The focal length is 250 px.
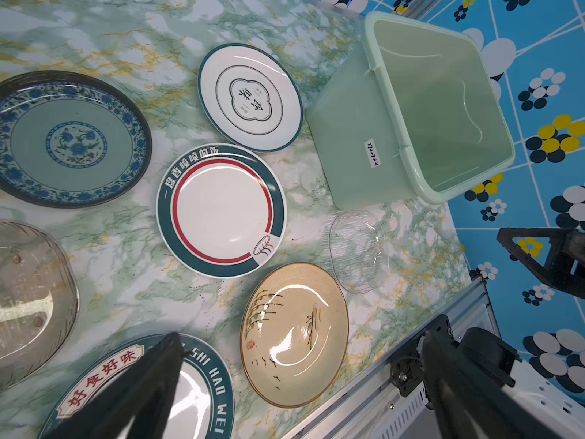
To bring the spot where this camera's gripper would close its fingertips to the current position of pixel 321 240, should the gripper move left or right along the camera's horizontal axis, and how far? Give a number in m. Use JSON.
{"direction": "right", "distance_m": 0.052}

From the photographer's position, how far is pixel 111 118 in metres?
0.311

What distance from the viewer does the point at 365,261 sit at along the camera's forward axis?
0.481 meters

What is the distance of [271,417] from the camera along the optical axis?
358 mm

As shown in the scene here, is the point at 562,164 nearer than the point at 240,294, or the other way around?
the point at 240,294

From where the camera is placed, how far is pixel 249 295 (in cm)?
36.8

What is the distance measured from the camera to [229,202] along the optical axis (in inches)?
14.67

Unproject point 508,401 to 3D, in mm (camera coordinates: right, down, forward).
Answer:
(56, 44, 65)

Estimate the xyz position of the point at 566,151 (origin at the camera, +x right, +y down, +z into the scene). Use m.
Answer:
(0.585, -0.134, 0.495)

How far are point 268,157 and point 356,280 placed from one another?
266 millimetres

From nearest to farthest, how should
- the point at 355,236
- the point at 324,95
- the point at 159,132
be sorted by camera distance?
1. the point at 159,132
2. the point at 324,95
3. the point at 355,236

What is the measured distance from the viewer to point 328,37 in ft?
1.760

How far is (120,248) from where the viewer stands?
30.1cm

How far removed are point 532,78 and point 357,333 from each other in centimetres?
64.3

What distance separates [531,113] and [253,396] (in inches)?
30.19

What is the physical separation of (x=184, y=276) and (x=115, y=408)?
0.281 m

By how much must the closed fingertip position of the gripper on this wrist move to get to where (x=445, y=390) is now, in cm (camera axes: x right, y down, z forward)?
(4.7, 0.7, -1.5)

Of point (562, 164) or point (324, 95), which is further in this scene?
point (562, 164)

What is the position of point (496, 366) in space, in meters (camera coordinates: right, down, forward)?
(0.316, 0.213, 0.384)

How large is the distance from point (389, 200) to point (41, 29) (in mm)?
484

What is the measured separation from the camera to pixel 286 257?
1.332ft

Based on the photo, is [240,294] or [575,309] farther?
[575,309]

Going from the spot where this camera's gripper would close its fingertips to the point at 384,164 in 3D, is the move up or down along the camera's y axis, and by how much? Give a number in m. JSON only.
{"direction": "up", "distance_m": 0.117}

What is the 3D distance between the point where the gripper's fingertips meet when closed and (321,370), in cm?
33.3

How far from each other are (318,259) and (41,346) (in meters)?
0.346

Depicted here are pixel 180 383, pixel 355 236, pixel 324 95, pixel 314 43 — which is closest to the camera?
pixel 180 383

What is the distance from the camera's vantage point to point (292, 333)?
1.258 feet
